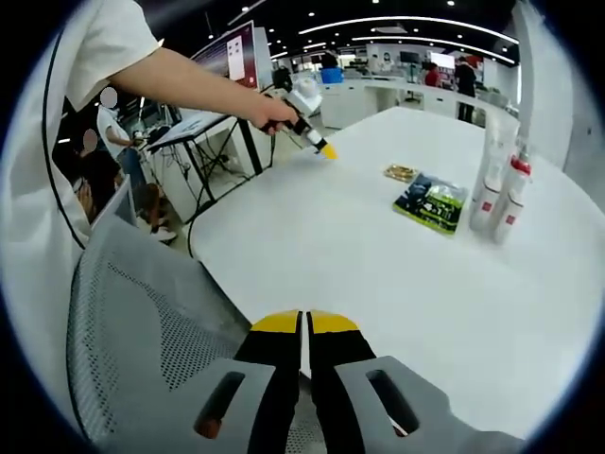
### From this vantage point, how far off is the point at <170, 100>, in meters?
0.224 m

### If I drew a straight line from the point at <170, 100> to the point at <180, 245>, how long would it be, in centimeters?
153.1 cm

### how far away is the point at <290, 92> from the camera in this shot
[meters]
0.352 m

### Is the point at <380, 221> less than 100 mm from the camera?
nope

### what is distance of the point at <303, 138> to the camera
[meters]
0.423 m

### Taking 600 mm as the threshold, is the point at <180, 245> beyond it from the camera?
yep

